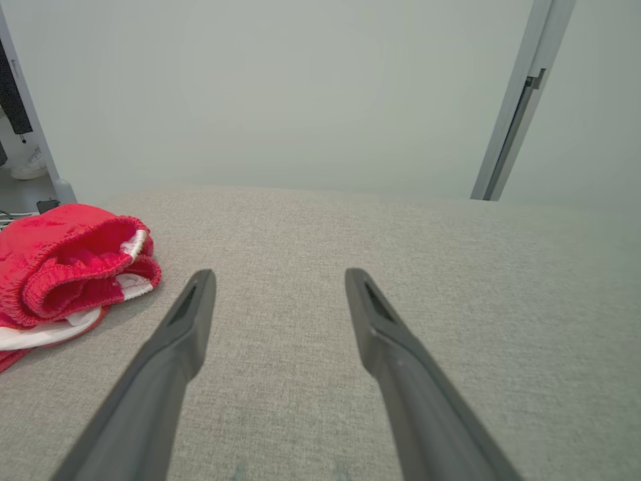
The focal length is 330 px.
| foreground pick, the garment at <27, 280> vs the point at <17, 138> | The garment at <27, 280>. |
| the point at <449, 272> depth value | 11.2 inches. |
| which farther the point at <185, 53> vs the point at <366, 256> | The point at <185, 53>. |
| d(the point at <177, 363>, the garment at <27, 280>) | 7.4 inches. |
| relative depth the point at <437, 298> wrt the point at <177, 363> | 7.3 inches. |
